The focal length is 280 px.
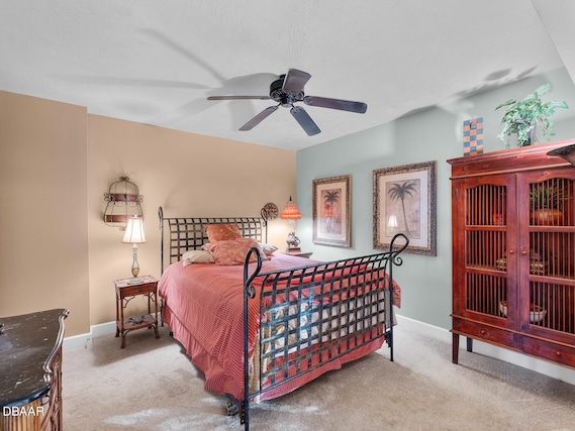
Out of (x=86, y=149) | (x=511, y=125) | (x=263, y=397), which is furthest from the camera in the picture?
(x=86, y=149)

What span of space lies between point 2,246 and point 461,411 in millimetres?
4396

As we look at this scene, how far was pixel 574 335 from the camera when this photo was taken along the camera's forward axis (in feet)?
6.84

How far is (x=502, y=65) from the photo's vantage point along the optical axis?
7.86 ft

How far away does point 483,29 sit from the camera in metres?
1.93

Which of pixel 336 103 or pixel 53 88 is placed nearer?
pixel 336 103

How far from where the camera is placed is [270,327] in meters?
2.02

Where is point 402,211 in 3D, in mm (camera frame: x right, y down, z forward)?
(1516, -54, 3677)

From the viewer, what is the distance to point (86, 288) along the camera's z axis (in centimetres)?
323

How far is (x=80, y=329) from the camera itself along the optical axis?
3.18m

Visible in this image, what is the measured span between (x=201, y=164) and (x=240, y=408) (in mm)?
3344

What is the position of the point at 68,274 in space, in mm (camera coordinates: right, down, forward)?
(-2481, 662, 3117)

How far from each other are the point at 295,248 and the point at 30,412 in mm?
3953

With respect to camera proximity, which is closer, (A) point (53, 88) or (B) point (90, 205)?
(A) point (53, 88)

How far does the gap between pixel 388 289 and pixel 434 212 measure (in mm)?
1173

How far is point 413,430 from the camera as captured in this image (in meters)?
1.91

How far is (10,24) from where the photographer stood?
6.06ft

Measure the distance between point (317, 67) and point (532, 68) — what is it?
6.22 feet

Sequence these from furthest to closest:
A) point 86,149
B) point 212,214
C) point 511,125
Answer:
point 212,214
point 86,149
point 511,125

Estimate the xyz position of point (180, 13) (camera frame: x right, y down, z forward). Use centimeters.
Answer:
(-68, -128, 175)

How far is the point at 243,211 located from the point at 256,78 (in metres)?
2.57

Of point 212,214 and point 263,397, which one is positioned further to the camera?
point 212,214

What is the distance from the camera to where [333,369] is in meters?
2.63
